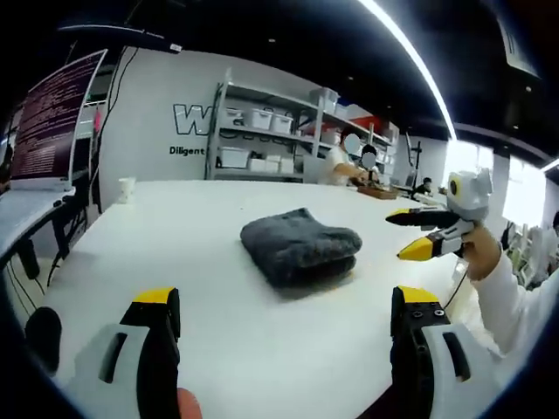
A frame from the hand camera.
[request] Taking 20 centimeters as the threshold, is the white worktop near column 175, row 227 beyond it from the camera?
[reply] Yes
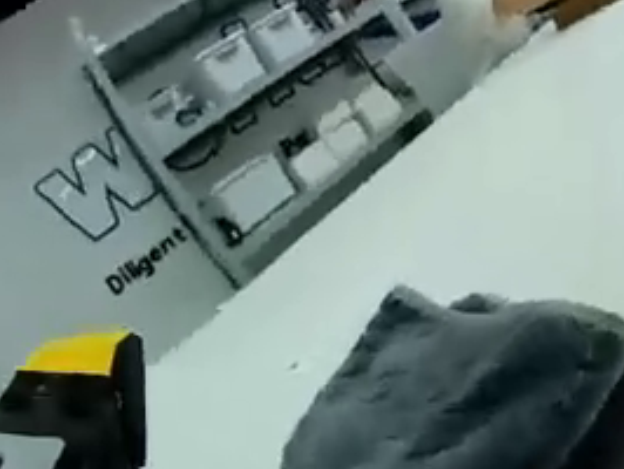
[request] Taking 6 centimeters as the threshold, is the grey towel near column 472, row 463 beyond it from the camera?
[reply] Yes
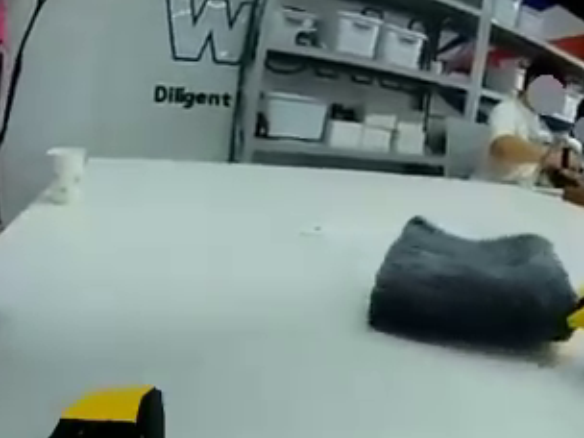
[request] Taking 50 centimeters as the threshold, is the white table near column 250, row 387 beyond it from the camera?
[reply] No
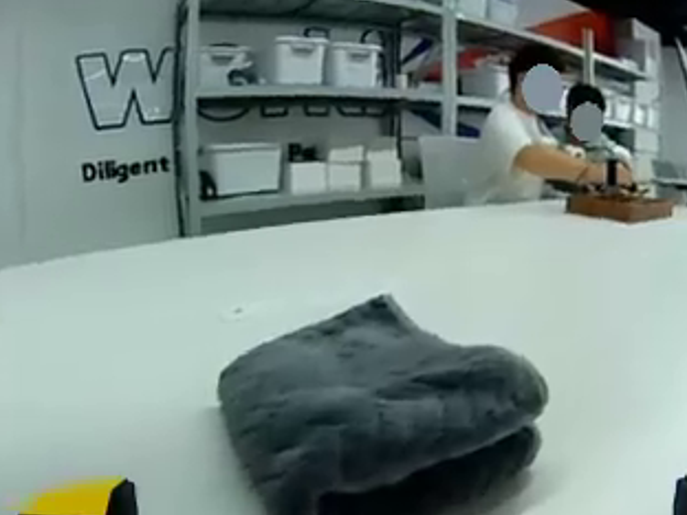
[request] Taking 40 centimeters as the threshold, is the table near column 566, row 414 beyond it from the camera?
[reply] No
